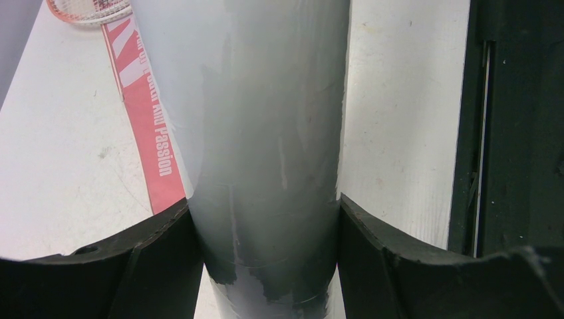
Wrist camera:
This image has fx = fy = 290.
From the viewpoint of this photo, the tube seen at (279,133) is 8.0cm away.
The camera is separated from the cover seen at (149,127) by 38.3cm.
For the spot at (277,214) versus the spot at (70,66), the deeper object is the spot at (70,66).
